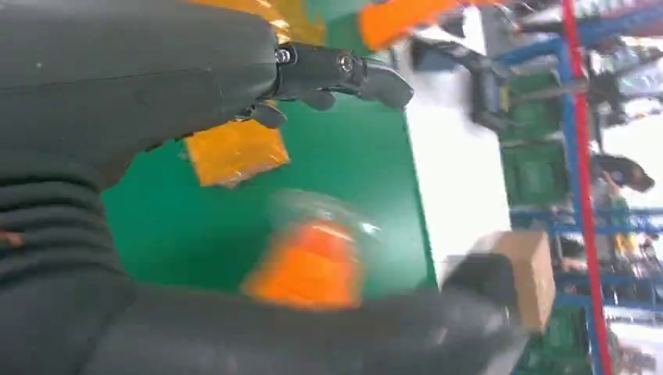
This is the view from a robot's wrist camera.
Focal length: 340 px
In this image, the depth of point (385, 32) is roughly 0.658 m.
